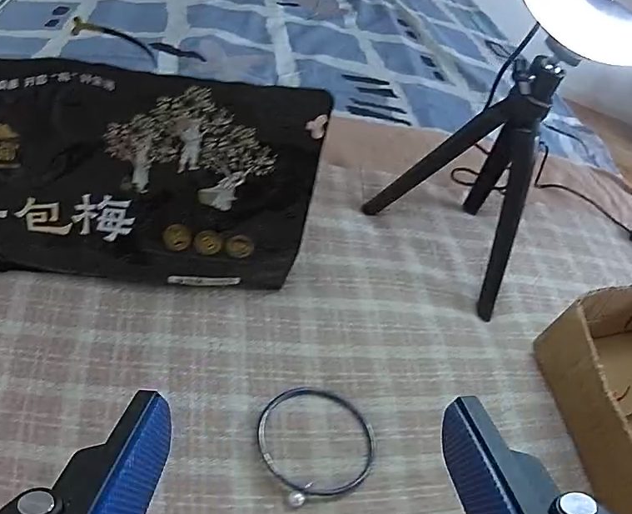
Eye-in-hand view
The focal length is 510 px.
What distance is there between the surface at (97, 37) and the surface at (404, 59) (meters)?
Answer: 0.456 meters
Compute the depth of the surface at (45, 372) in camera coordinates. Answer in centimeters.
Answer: 26.5 centimeters
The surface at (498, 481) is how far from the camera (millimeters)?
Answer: 83 millimeters
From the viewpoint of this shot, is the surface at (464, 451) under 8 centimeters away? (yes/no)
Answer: no
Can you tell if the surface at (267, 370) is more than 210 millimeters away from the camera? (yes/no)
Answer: yes
